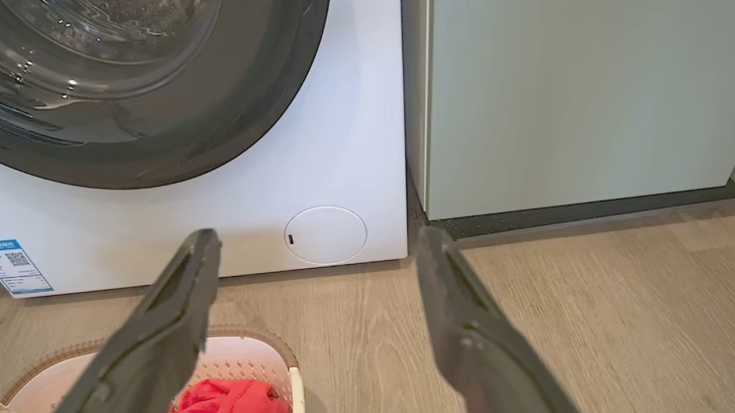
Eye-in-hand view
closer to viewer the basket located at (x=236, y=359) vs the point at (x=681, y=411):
the basket located at (x=236, y=359)
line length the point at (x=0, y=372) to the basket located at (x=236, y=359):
41.6 centimeters
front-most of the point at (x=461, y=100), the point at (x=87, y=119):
the point at (x=87, y=119)
